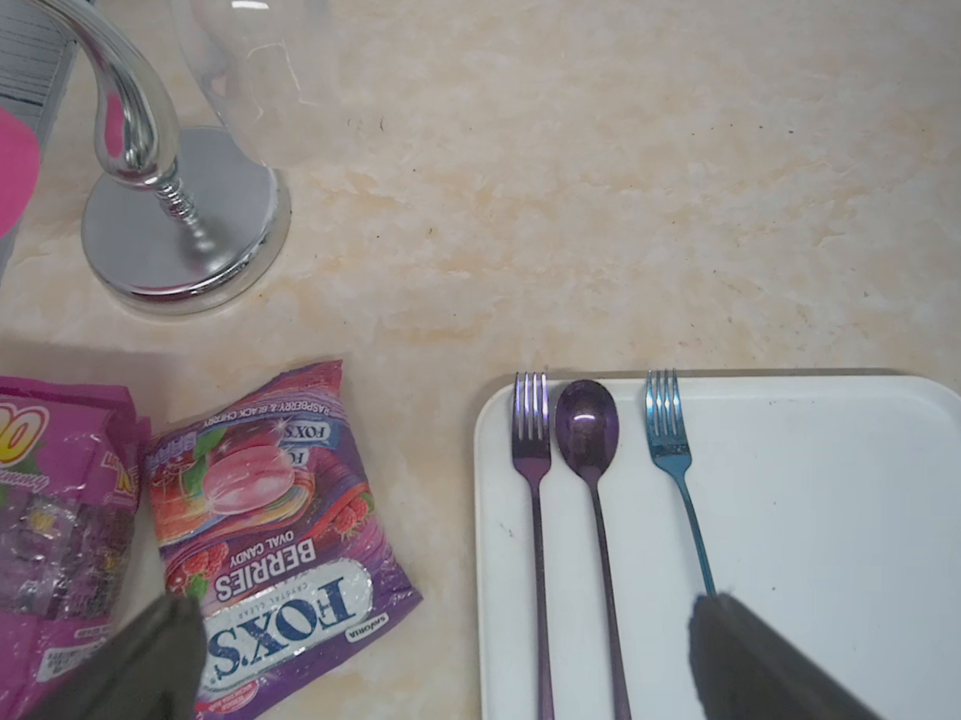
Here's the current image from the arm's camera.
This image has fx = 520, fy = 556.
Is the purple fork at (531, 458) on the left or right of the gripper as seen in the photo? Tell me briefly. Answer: Right, no doubt.
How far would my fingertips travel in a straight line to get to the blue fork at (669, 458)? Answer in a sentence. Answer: I'd put it at 25.7 cm.
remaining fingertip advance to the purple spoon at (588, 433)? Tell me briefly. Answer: 17.8 cm in the pointing direction.
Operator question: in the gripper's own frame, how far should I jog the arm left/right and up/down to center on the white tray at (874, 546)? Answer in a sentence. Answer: Go 25.1 cm right and 15.2 cm down.
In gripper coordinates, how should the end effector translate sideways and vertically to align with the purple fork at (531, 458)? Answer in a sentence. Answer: It's 6.3 cm right and 12.3 cm down.
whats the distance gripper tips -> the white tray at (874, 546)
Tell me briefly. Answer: About 32.6 cm straight-line.
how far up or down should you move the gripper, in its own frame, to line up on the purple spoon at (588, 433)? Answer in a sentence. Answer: It's 10.8 cm down in the gripper's frame.
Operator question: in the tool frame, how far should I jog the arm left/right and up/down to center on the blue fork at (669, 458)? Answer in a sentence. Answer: It's 14.3 cm right and 12.2 cm down.
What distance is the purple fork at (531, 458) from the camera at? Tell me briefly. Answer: Looks like 30.7 cm.
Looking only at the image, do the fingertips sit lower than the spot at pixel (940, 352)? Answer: Yes.
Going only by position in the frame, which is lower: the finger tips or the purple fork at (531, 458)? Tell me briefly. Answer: In the frame, the finger tips appear lower than the purple fork at (531, 458).
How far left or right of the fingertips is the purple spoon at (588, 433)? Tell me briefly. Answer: Something like 9.5 cm right.
